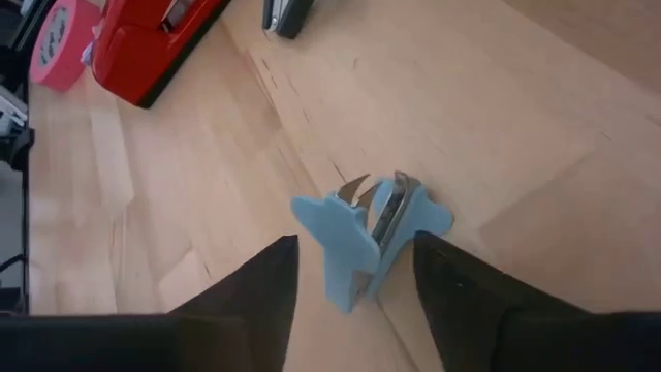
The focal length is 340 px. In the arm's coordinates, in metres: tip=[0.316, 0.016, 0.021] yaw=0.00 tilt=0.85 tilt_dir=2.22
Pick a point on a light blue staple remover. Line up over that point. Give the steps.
Light blue staple remover: at (362, 252)
Where the gripper would land: (360, 244)
Error right in the image: about 0.004 m
Error up in the image: about -0.003 m
Image right, in the arm's axes = (cos(yaw), sin(yaw)) = (cos(0.00), sin(0.00)) = (1.000, 0.000)
Image up, in the arm's axes = (-sin(yaw), cos(yaw)) = (0.000, 1.000)
Move = error right * image right + error up * image up = 0.004 * (1.000, 0.000) + (-0.003) * (0.000, 1.000) = (0.004, -0.003) m
Target = tip + move = (0.316, 0.016) + (0.004, -0.003) = (0.320, 0.013) m
Length of the move = sqrt(0.004^2 + (-0.003)^2) = 0.005 m
Already lined up (within 0.02 m)? 0.005 < 0.02, so yes
